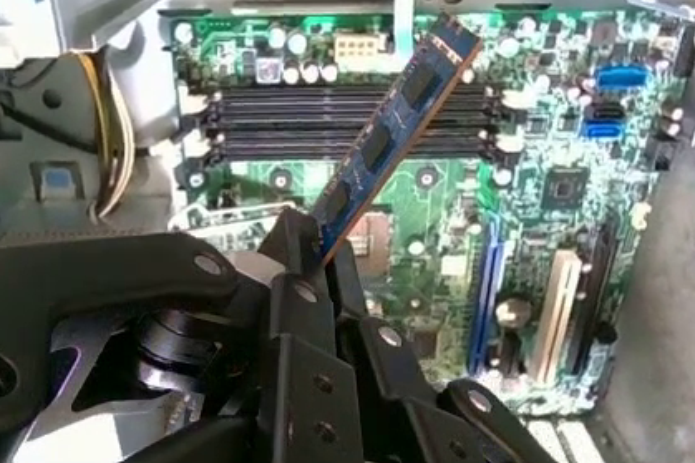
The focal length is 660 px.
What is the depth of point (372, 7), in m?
0.303
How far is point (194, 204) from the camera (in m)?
0.327
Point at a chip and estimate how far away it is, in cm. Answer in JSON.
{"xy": [566, 183], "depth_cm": 33.7}
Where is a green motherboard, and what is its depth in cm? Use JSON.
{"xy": [495, 246], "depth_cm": 34.6}
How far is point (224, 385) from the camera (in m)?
0.112
